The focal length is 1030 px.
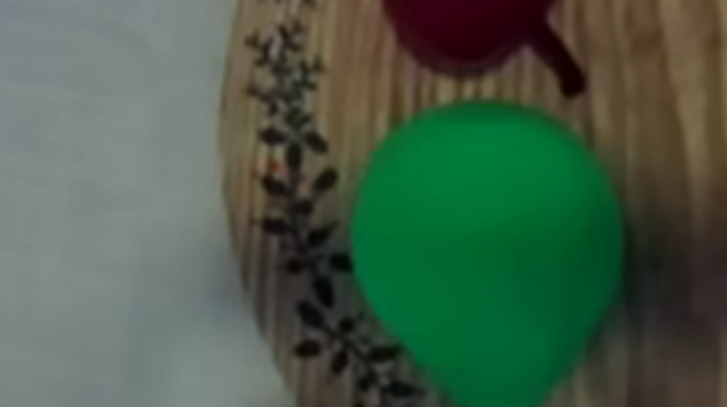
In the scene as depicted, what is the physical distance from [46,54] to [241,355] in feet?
0.392

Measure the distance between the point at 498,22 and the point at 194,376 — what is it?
0.497 ft

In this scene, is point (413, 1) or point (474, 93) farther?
point (474, 93)

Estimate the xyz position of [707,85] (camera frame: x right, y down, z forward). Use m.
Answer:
(0.094, -0.034, 0.272)

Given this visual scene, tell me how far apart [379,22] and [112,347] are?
0.451 ft

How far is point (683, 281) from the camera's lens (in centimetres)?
27.8

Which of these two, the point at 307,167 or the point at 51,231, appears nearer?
the point at 307,167

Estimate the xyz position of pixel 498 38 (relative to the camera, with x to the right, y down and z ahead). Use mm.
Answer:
(33, -41, 252)

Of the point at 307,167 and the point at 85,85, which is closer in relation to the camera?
the point at 307,167

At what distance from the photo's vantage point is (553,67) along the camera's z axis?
0.275 metres

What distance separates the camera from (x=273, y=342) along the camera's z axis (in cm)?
30.0

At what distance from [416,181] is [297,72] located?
70 millimetres

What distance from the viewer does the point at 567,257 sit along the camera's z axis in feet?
0.778

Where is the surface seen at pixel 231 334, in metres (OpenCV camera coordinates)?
(-0.042, 0.040, 0.317)

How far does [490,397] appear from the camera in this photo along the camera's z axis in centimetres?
25.9

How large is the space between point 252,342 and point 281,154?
0.061 metres

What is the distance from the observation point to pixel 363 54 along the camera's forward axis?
0.289 m

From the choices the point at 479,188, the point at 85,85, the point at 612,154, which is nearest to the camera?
the point at 479,188

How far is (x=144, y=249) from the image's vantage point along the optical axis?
32.3 cm

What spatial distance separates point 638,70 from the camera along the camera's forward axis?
277 mm

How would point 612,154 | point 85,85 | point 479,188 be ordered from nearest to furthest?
point 479,188, point 612,154, point 85,85

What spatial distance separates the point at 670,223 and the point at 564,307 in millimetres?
56

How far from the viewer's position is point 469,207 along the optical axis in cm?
23.5
